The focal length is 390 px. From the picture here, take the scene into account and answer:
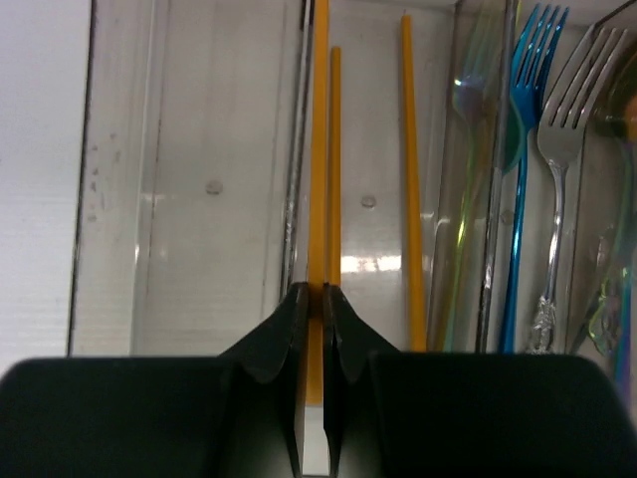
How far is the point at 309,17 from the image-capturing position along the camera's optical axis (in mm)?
203

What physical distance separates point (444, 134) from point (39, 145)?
0.686 feet

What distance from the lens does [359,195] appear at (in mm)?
207

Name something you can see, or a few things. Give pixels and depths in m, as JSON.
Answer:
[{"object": "held chopstick", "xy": [319, 119], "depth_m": 0.146}, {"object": "silver fork", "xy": [562, 149], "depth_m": 0.211}, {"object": "blue fork", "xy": [523, 149], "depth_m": 0.208}, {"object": "green-shiny fork", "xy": [467, 100], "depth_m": 0.207}]

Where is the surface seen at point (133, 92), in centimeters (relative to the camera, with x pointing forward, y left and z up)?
(19.9, 9.3, 7.4)

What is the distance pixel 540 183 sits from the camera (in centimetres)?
21.3

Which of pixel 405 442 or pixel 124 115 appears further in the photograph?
pixel 124 115

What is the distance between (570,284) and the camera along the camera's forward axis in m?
0.214

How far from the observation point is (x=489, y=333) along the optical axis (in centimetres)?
21.1

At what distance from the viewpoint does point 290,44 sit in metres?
0.203

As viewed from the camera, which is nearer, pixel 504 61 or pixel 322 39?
pixel 322 39

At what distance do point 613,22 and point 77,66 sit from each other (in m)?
0.278

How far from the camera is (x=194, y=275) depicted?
202 millimetres

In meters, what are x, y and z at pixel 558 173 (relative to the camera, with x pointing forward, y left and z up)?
(0.212, -0.133, 0.035)

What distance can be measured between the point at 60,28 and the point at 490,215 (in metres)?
0.243

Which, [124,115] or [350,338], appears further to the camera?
[124,115]

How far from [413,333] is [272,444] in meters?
0.147

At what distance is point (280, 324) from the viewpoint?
0.328ft
